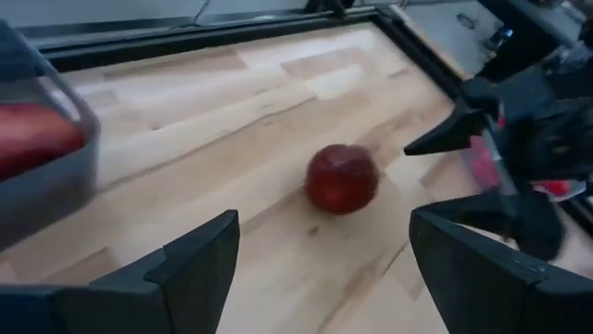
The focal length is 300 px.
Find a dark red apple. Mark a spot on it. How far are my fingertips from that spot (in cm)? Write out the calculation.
Where the fingertips would meet: at (326, 222), depth ~ 11.0 cm
Dark red apple: at (343, 171), depth ~ 28.8 cm
Forward = object depth - fingertip depth = 28.8 - 11.0 = 17.8 cm
Right of the fingertips ~ 3.2 cm
Down from the fingertips ~ -1.8 cm
Straight-line distance = sqrt(forward**2 + right**2 + down**2) = sqrt(17.8**2 + 3.2**2 + (-1.8)**2) = 18.2 cm
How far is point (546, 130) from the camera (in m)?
0.228
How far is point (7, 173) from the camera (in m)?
0.179
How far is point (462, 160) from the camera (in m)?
0.513
